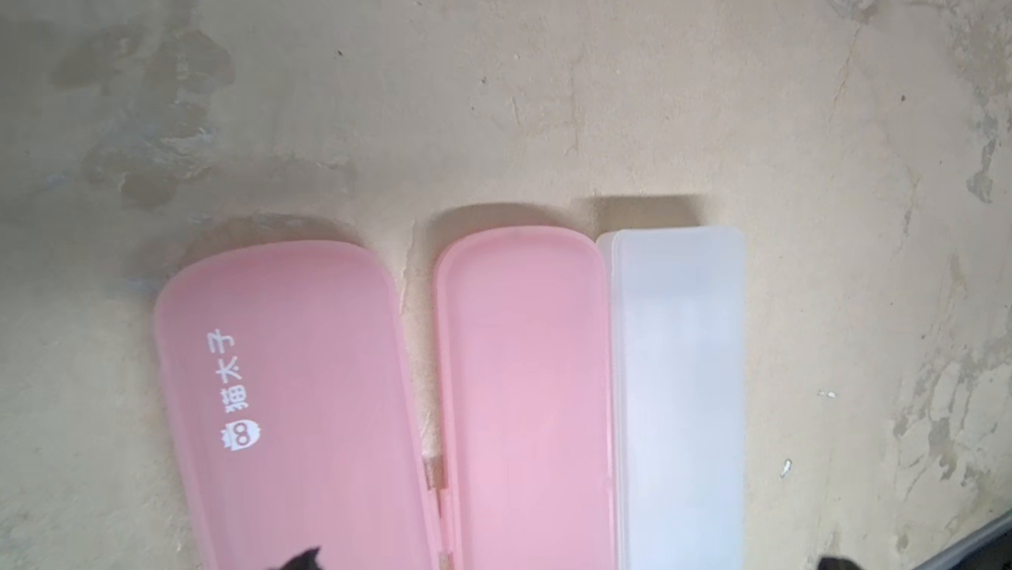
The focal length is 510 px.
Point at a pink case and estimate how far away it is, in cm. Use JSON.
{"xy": [520, 284], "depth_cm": 20.6}
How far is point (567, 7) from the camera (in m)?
0.222
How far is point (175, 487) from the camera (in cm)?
17.9
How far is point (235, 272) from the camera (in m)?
0.165
